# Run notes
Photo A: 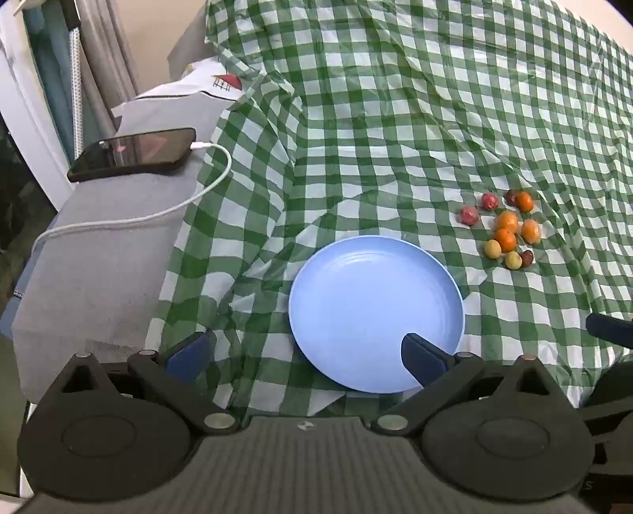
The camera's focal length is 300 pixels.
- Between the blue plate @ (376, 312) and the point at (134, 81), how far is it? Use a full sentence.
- Going straight from the point at (134, 81) to the blue plate @ (376, 312) covers 98.8 cm.
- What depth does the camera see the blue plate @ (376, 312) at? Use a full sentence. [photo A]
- The blue plate @ (376, 312) appears at a camera distance of 32.9 cm.
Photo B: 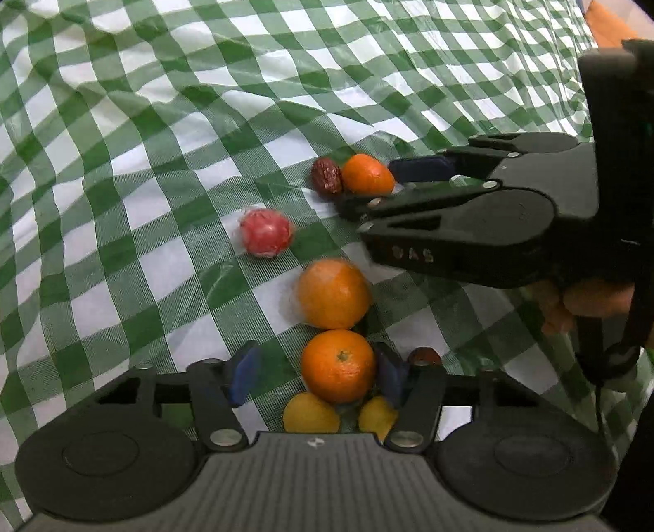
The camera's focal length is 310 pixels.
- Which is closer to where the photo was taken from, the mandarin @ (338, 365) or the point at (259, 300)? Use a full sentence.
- The nearer to the camera, of the mandarin @ (338, 365) and the point at (259, 300), is the mandarin @ (338, 365).
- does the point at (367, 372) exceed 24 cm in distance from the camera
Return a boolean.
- false
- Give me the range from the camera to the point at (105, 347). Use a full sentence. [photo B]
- The photo places the point at (105, 347) at a depth of 14.6 cm.
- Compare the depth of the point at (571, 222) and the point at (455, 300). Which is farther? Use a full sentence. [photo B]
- Between the point at (455, 300) and the point at (571, 222), the one that lies farther from the camera is the point at (455, 300).
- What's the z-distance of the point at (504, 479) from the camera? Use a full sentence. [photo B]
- From the lens, the point at (504, 479) is about 4.0 cm away.
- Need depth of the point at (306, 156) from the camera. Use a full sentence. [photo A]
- The range from the camera to the point at (306, 156) is 52.5 cm.
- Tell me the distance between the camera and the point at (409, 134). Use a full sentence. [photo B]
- The range from the camera to the point at (409, 134) is 25.3 cm.
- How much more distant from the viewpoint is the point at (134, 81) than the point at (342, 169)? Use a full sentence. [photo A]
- The difference in camera distance, the point at (134, 81) minus the point at (342, 169), is 19.8 cm.
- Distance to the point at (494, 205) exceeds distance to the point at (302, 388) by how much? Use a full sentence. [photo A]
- Taking the point at (302, 388) as the reference, the point at (494, 205) is farther away by 14.3 cm.
